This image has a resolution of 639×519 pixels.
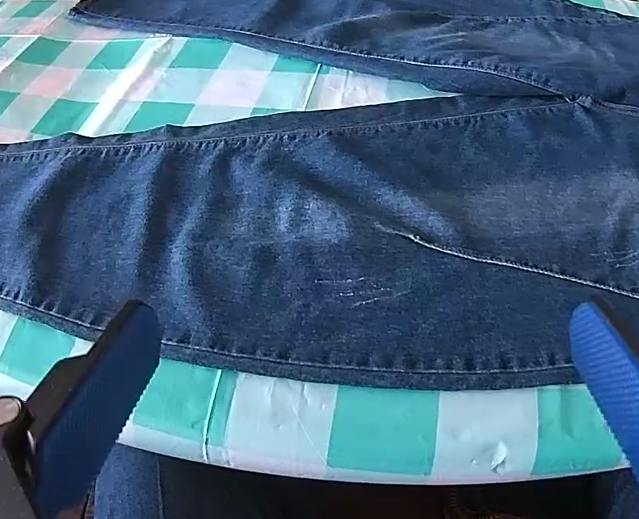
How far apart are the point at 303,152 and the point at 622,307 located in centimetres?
24.0

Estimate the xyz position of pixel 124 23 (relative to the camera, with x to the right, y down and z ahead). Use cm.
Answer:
(-24.0, -26.9, 51.2)

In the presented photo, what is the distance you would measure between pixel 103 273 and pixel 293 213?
132mm

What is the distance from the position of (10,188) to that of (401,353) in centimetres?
32.8

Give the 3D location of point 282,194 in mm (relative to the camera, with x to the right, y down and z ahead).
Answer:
(-25, -43, 331)

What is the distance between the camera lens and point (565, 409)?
0.24 metres

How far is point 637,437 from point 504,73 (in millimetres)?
360

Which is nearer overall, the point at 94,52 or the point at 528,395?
the point at 528,395

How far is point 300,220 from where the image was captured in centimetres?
31.8

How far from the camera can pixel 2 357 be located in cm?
28.2

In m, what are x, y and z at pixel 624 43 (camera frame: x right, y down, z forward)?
(0.332, -0.224, 0.431)

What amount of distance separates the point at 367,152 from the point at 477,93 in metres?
0.12

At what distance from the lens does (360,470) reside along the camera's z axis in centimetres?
23.8

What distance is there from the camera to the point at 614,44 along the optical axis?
1.415 ft

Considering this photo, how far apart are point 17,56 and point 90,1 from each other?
0.14 meters

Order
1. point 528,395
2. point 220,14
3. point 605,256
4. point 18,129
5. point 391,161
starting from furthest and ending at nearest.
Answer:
point 220,14 → point 18,129 → point 391,161 → point 605,256 → point 528,395

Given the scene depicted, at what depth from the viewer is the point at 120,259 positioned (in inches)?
12.24

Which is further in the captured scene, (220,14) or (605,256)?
(220,14)

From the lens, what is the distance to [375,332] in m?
0.27

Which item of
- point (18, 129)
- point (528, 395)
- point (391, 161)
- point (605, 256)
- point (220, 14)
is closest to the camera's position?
point (528, 395)

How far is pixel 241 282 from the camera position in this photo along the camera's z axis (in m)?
0.29

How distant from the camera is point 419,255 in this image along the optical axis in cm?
29.7

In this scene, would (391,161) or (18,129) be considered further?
(18,129)
